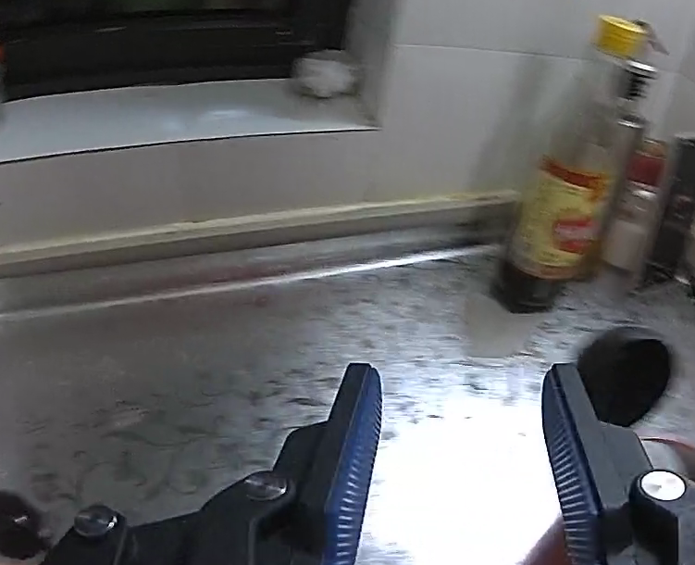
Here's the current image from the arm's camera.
What's the range from the camera to pixel (318, 295)?
[A] 16.9 centimetres
[B] 10.4 centimetres
[C] 44.9 centimetres
[D] 27.6 centimetres
[C] 44.9 centimetres
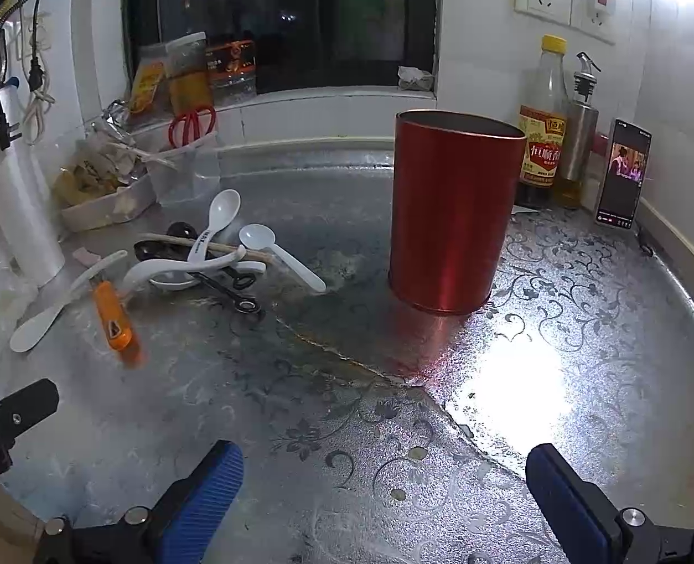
What's the range from the camera to pixel (345, 541)?
[A] 27.6 centimetres
[B] 6.5 centimetres
[C] 13.4 centimetres
[C] 13.4 centimetres
